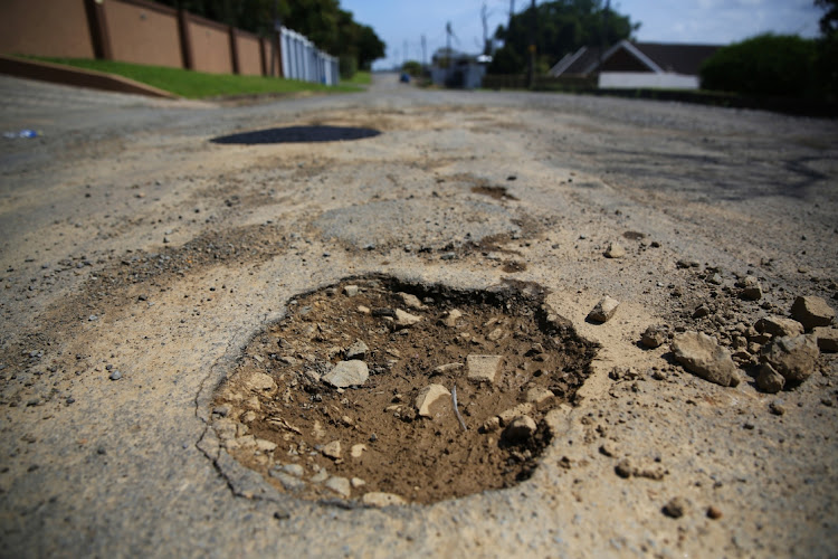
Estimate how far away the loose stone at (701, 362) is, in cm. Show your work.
Endpoints: (670, 345), (740, 379)
Physical size ≈ 33.8 cm
Size in the image = √((740 − 670)² + (379 − 345)²) = 78 px
Focal length ≈ 480 px
Distance = focal length × physical size ÷ size in the image = 480 × 33.8 ÷ 78 = 208.0 cm
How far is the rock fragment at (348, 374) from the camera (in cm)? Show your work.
Endpoints: (321, 378), (369, 373)
Physical size ≈ 24.3 cm
Size in the image = √((369 − 321)² + (378 − 373)²) = 48 px
Distance = focal length × physical size ÷ size in the image = 480 × 24.3 ÷ 48 = 243.0 cm
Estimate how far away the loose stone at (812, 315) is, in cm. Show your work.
Endpoints: (790, 313), (835, 313)
Physical size ≈ 22.0 cm
Size in the image = 835 − 790 = 45 px
Distance = focal length × physical size ÷ size in the image = 480 × 22.0 ÷ 45 = 234.7 cm
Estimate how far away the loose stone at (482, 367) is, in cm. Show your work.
Endpoints: (465, 367), (501, 367)
Physical size ≈ 17.7 cm
Size in the image = 501 − 465 = 36 px
Distance = focal length × physical size ÷ size in the image = 480 × 17.7 ÷ 36 = 236.0 cm
